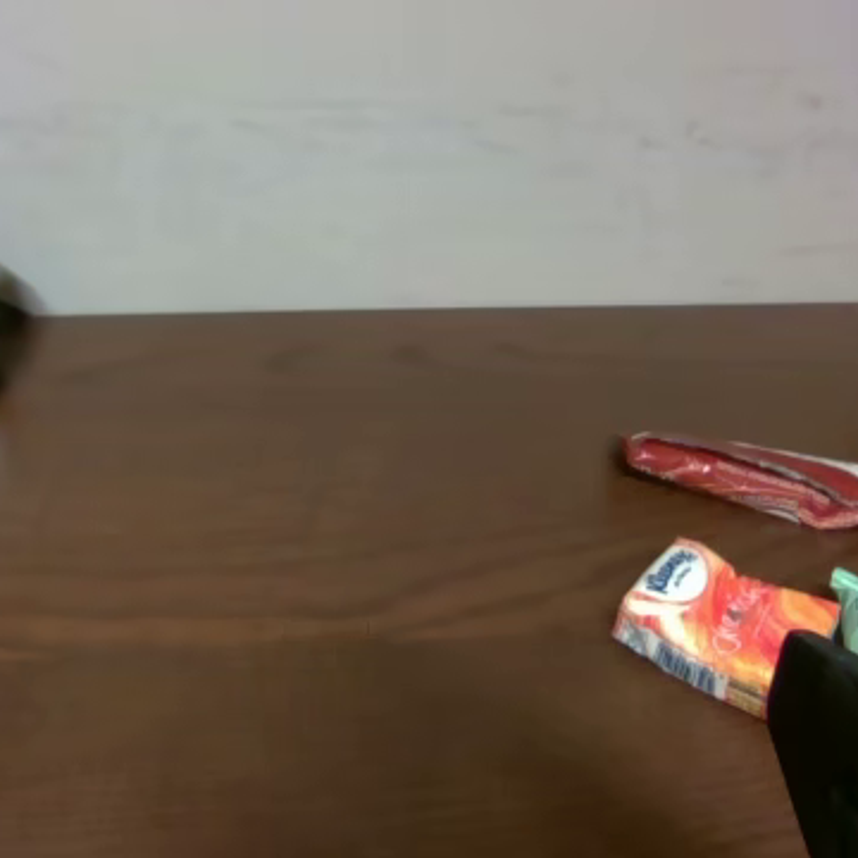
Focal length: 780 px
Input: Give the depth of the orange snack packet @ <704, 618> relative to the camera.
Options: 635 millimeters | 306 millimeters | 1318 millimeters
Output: 306 millimeters
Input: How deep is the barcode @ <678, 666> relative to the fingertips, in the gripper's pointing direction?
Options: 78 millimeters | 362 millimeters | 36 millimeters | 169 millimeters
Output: 169 millimeters
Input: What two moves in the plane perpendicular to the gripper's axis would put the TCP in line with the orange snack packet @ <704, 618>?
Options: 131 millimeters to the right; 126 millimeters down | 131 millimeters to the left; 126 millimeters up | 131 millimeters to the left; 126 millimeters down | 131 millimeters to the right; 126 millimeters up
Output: 131 millimeters to the right; 126 millimeters down
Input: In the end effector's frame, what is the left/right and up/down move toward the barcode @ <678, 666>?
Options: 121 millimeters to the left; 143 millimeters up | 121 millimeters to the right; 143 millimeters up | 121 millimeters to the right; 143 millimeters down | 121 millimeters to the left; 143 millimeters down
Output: 121 millimeters to the right; 143 millimeters down
